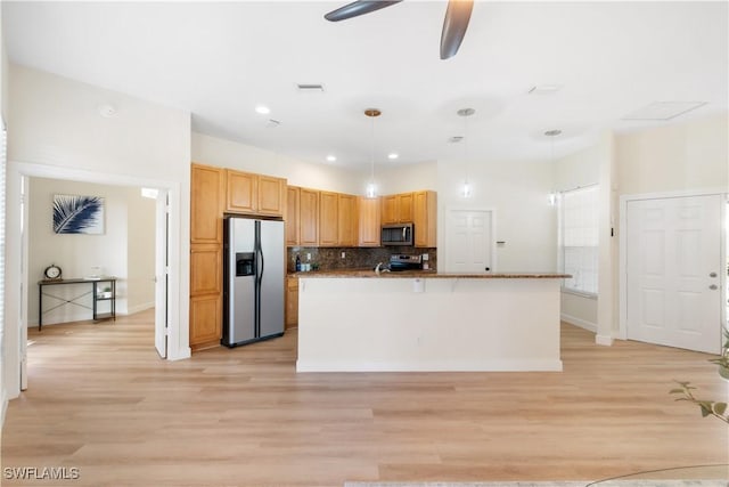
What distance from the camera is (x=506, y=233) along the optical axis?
5.95m

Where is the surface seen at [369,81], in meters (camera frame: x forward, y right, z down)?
(3.10, 0.05, -1.52)

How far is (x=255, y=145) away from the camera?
5.09 m

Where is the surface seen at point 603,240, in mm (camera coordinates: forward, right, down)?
(4656, 3364, -48)

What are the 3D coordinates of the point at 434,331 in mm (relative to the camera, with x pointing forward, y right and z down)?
(3611, 766, 959)

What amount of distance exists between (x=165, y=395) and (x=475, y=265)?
4.93 meters

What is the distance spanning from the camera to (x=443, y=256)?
5.94 metres

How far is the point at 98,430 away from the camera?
237 cm

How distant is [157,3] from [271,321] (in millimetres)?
3703

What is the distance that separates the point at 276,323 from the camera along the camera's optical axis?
4.79 metres

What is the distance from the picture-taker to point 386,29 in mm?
2344

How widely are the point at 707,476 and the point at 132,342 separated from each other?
18.4ft

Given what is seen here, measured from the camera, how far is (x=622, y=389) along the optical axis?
3.06 metres

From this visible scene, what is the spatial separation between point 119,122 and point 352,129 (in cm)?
259

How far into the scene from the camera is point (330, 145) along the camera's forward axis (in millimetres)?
5125

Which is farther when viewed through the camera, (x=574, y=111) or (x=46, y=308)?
(x=46, y=308)

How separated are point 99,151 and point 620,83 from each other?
508cm

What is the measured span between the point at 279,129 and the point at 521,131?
3264 mm

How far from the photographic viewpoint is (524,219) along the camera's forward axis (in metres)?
5.95

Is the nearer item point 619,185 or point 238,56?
point 238,56

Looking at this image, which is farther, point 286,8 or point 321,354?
point 321,354

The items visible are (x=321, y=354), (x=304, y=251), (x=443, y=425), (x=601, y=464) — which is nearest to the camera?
(x=601, y=464)

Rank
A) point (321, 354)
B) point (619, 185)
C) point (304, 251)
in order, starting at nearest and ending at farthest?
point (321, 354) < point (619, 185) < point (304, 251)
